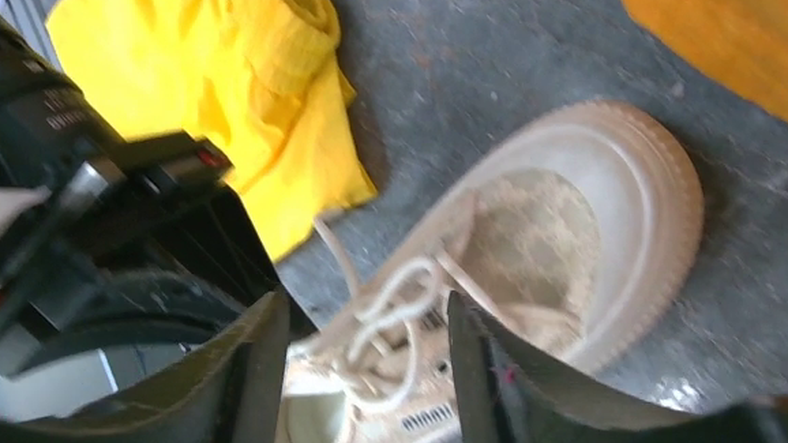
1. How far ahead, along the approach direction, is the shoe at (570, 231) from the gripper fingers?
about 5.1 cm
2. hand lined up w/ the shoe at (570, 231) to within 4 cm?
no
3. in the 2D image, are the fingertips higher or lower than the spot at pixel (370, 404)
higher
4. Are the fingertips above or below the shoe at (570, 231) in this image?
below
